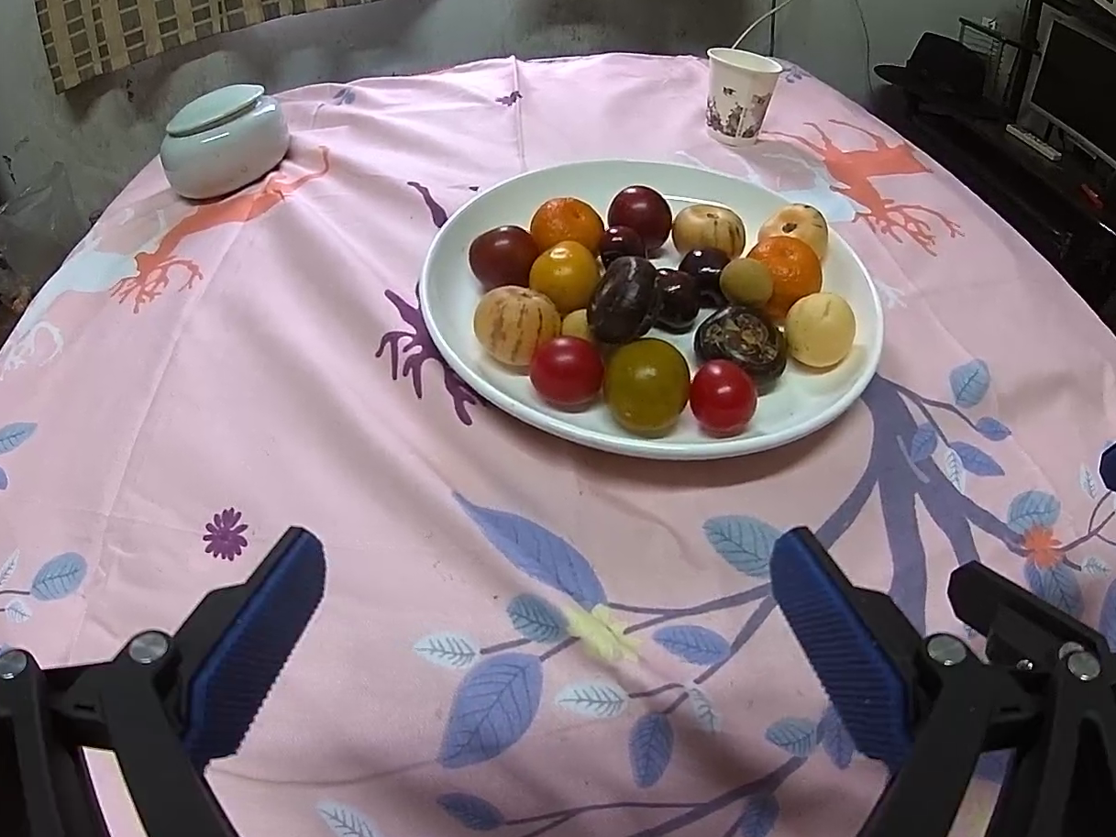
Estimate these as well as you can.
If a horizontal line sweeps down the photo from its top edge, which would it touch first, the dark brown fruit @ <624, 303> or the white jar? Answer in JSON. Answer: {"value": "the white jar"}
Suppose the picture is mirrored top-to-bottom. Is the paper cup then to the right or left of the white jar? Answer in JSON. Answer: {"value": "right"}
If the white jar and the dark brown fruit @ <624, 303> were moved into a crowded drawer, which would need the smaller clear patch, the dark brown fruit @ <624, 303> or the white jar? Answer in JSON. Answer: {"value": "the dark brown fruit"}
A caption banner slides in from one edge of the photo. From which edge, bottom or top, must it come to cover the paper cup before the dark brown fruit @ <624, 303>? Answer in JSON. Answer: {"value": "top"}
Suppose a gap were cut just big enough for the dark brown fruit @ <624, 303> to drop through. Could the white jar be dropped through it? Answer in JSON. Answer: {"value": "no"}
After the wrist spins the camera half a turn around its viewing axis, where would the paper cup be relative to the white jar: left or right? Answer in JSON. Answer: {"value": "left"}
